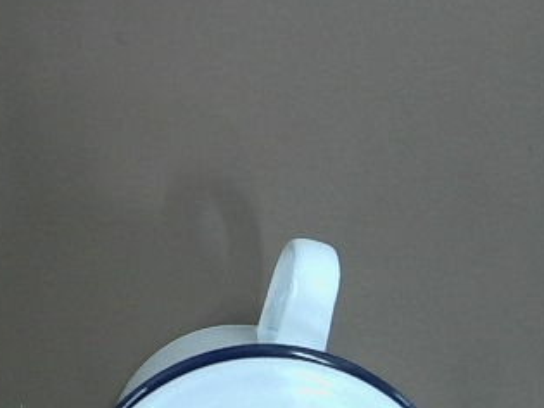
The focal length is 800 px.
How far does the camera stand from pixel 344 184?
1.034 feet

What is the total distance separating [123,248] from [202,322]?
0.138ft

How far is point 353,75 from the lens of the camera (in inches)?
12.45

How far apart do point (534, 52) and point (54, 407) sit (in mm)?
230

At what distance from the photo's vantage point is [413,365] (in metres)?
0.317

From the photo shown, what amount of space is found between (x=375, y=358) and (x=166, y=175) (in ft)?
0.351

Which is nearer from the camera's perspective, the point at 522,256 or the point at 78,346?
the point at 78,346

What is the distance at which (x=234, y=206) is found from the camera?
12.21 inches

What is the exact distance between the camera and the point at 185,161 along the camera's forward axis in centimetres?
30.8

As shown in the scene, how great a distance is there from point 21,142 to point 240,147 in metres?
0.085

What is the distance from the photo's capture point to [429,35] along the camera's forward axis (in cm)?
32.0

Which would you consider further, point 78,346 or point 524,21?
point 524,21

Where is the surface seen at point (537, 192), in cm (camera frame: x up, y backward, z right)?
(0.4, -32.4, 10.1)

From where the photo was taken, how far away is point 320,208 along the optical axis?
314mm

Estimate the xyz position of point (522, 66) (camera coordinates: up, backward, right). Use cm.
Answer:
(5.3, -32.4, 9.5)

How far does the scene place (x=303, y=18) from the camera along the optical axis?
1.032ft

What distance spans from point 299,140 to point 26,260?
0.377ft

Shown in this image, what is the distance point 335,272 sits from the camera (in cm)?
24.4

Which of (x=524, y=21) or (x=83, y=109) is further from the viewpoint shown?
(x=524, y=21)

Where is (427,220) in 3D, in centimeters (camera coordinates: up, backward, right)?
(-0.6, -31.9, 5.9)

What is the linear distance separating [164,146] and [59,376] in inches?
3.85
